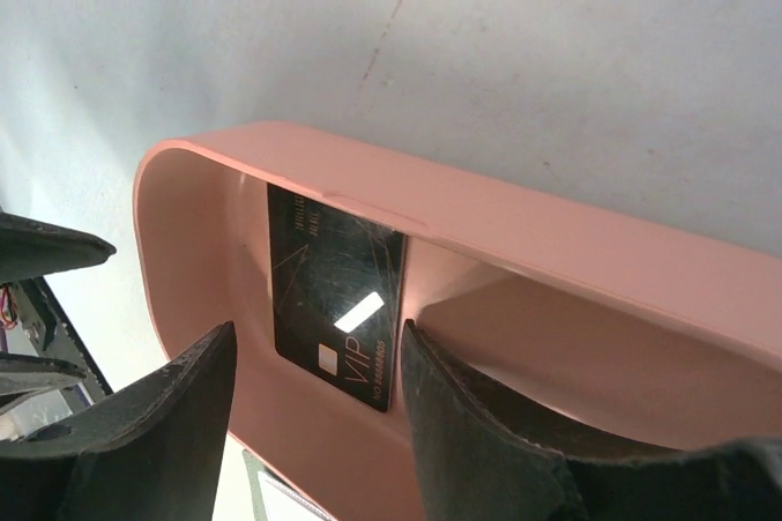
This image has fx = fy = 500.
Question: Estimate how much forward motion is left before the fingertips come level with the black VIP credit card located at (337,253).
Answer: ~2.4 cm

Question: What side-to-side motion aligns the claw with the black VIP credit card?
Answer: right: 0.6 cm

